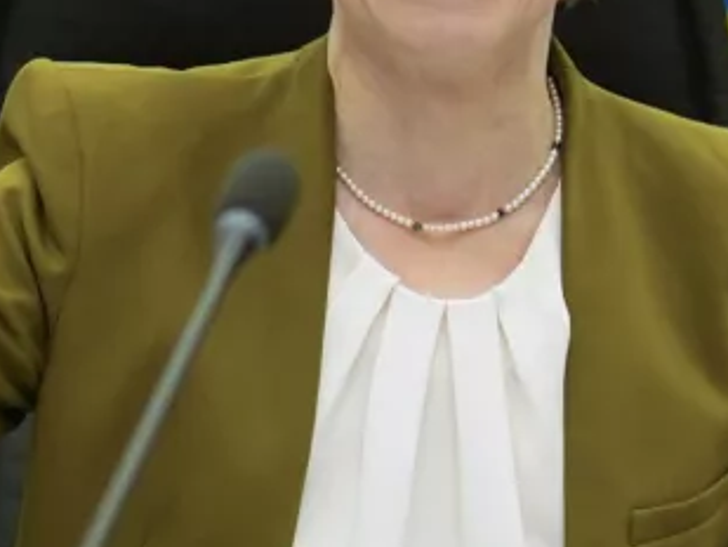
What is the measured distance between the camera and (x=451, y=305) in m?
2.78

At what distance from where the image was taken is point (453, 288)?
9.24ft

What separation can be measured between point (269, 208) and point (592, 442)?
822mm

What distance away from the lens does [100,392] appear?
2.70 m

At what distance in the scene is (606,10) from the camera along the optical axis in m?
3.05

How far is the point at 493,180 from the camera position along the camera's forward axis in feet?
9.43

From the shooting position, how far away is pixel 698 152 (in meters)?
2.92

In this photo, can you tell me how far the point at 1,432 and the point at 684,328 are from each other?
40 cm

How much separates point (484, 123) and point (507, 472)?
9.6 inches

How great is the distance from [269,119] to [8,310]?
24 cm

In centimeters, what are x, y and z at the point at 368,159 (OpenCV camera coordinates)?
(0, -7, 285)

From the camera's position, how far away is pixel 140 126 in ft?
9.22

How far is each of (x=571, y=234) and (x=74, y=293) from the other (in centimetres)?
30

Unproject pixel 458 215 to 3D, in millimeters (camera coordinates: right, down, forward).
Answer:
(56, -34, 2875)

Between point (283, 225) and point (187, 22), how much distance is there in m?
1.12

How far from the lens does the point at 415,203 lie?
2.86 m

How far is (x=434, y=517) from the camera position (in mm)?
2714

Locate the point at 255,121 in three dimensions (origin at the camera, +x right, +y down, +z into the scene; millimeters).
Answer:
(-63, -89, 2841)
